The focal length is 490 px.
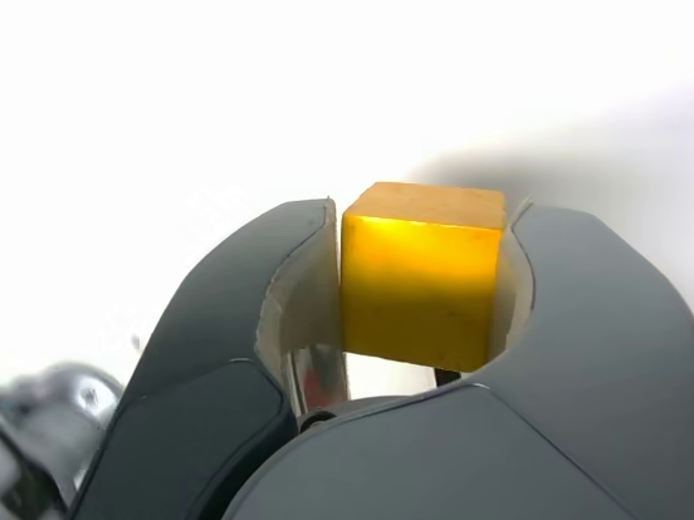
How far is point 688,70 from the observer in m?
0.261

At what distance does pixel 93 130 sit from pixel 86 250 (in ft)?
0.310

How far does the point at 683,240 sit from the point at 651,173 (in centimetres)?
4.7

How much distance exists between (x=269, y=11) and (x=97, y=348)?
11.75 inches

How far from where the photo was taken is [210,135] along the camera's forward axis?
0.319m

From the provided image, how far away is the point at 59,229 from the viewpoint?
367mm

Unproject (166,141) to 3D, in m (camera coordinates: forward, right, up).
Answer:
(0.325, -0.121, 0.080)

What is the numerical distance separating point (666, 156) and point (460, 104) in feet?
0.391

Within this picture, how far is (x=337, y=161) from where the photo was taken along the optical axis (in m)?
0.311

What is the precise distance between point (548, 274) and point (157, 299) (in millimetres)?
344

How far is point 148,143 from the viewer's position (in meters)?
0.328

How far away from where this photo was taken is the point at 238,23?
290 millimetres

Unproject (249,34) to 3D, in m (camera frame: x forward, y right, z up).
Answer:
(0.291, -0.059, 0.136)

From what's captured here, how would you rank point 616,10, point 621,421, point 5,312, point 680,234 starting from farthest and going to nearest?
point 5,312 → point 680,234 → point 616,10 → point 621,421

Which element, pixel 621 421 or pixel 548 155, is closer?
pixel 621 421

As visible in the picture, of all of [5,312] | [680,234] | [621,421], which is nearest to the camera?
[621,421]

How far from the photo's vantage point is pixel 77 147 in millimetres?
338

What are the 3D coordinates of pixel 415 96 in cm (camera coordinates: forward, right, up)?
(28.9, 4.1, 9.7)

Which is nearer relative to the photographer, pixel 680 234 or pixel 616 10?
pixel 616 10

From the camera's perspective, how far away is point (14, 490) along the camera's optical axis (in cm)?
34.0

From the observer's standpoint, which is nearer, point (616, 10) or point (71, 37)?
point (616, 10)

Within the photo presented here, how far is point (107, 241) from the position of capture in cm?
36.3

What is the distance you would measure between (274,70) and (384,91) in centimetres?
6.8
